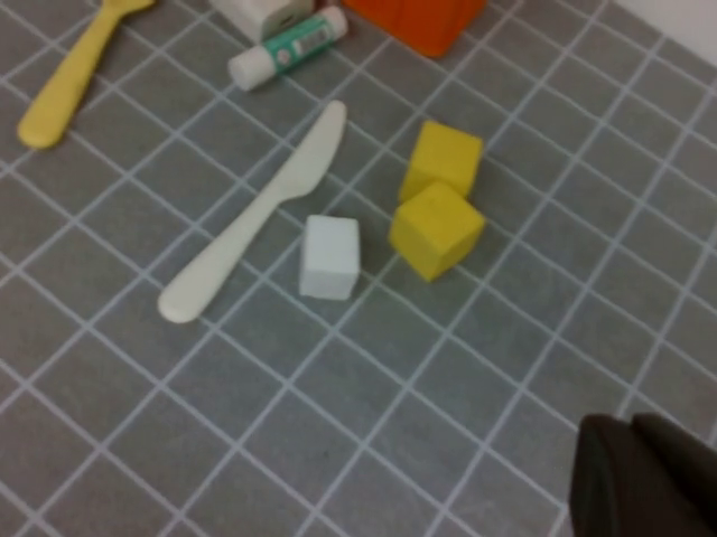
Estimate depth: the knife at 253,218. [m] Tell me briefly.

About 0.379 metres from the camera.

Estimate depth: the spot at pixel 657,29. [m] Tell me briefly.

About 0.512 metres from the camera.

Estimate depth: the spot at pixel 578,399. [m] Tell me briefly.

About 0.373 metres from the camera.

